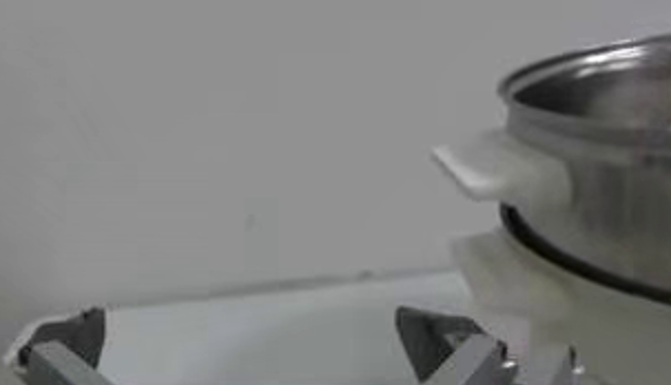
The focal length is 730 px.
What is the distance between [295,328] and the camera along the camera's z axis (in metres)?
0.64

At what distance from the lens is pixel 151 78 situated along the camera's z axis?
0.67 metres

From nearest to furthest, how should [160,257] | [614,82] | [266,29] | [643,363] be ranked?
[643,363] < [614,82] < [266,29] < [160,257]

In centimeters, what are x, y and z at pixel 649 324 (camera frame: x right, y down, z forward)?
(12.7, 5.3, 32.7)

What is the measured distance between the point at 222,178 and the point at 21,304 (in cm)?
25.3

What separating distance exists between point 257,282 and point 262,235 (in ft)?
0.16

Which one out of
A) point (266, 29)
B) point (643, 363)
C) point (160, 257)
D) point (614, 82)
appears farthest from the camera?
point (160, 257)

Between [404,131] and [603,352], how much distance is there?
37.1cm

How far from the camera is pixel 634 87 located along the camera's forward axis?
51.0 centimetres

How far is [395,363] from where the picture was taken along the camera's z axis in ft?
1.92

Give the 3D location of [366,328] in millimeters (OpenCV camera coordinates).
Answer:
(23, 114, 637)

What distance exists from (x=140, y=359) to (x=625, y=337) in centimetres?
40.4

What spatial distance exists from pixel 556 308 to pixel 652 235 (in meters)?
0.07

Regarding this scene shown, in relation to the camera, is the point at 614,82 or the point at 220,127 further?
the point at 220,127

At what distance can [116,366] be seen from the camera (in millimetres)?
607

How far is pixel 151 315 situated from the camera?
689 mm

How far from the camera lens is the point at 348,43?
2.196 feet

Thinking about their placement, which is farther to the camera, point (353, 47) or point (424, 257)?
point (424, 257)

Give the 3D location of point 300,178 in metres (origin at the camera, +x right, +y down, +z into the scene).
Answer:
(-0.036, -0.014, 0.704)

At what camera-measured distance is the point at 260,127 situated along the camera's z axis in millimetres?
686

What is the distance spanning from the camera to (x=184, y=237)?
2.339ft

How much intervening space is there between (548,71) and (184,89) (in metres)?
0.34

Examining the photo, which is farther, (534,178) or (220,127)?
(220,127)
